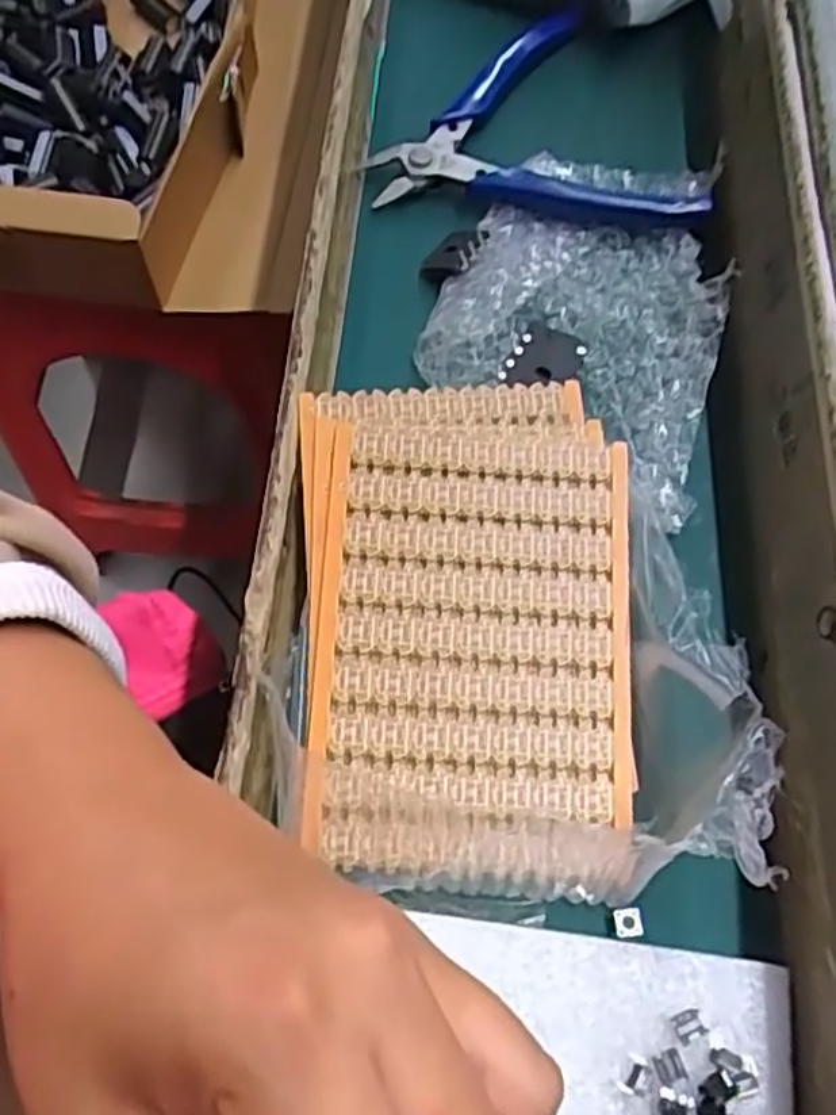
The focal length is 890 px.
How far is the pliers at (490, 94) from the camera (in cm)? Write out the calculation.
Edge pixels: (373, 201), (712, 201)
Actual span across the view ≈ 13.3 cm
Span in the image = 712 - 373 = 339 px
Distance = focal length × actual span / span in the image = 890 × 13.3 / 339 = 34.9 cm
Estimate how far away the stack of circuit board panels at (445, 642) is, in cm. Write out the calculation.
Edge pixels: (465, 388), (465, 892)
Actual span across the view ≈ 14.0 cm
Span in the image = 892 - 388 = 504 px
Distance = focal length × actual span / span in the image = 890 × 14.0 / 504 = 24.7 cm
